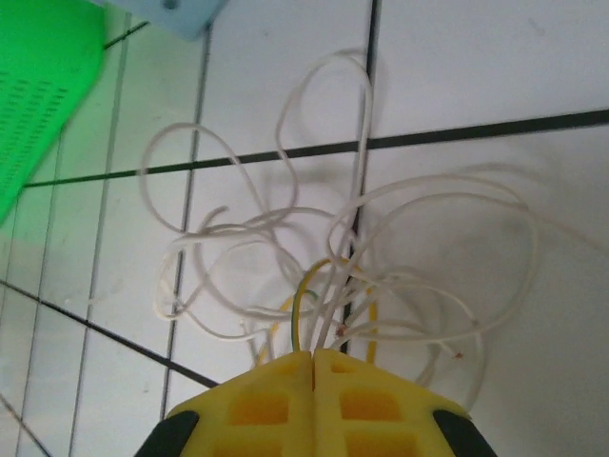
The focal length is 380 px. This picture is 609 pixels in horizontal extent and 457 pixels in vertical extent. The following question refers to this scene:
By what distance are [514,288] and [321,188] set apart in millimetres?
71

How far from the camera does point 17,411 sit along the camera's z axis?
315 mm

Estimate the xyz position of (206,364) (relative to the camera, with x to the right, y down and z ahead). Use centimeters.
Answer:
(-4.4, 5.9, 16.8)

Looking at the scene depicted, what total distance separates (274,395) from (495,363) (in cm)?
6.1

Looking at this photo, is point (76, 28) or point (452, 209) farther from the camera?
point (76, 28)

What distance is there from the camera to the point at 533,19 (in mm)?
100

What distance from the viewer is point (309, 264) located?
138 mm

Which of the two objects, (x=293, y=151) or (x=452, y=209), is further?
(x=293, y=151)

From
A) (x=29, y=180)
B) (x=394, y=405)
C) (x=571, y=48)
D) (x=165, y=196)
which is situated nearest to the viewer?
(x=394, y=405)

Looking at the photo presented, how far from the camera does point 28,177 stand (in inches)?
13.76

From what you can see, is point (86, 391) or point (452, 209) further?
point (86, 391)

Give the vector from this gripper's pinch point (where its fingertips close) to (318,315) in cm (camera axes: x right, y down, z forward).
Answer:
(0.3, -0.7, 3.1)

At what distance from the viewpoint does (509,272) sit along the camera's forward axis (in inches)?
3.81

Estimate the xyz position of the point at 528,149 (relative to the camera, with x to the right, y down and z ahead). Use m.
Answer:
(0.058, -0.021, 0.097)

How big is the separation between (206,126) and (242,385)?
5.74 inches

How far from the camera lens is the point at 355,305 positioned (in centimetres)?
12.4

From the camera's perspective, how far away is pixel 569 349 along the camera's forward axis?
3.43 inches

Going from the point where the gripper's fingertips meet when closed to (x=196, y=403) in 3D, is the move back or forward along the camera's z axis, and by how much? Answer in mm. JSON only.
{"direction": "back", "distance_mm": 26}

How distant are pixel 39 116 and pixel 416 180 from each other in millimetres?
297

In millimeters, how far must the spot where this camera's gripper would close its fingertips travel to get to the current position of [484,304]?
49

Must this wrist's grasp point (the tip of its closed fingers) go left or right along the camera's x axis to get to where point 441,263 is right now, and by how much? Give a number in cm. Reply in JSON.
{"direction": "right", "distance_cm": 3.7}

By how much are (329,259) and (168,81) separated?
15.7 cm

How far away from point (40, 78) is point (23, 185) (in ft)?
0.50

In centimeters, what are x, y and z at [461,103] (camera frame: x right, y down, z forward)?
(4.6, -3.8, 10.9)

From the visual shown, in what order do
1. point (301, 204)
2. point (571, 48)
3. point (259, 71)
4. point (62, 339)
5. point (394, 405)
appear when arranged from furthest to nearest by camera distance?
point (62, 339) → point (259, 71) → point (301, 204) → point (571, 48) → point (394, 405)

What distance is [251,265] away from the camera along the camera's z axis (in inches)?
6.17

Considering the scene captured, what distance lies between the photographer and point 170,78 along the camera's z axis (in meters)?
0.21
